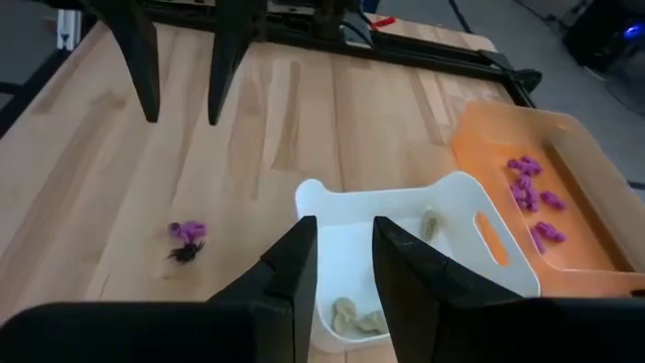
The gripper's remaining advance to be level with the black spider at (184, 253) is 16.7 cm.
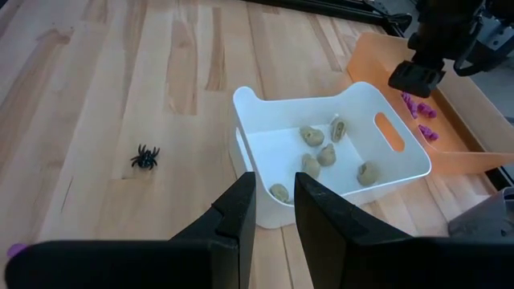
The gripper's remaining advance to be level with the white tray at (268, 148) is 21.3 cm.
